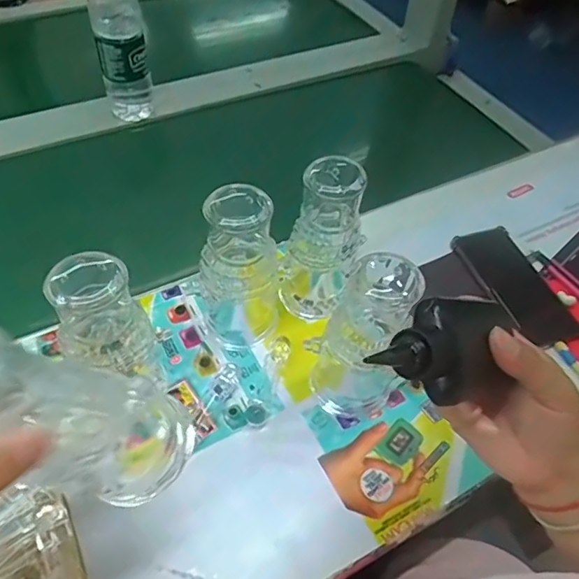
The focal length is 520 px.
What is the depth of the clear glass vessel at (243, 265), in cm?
47.8
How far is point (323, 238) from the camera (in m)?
0.475
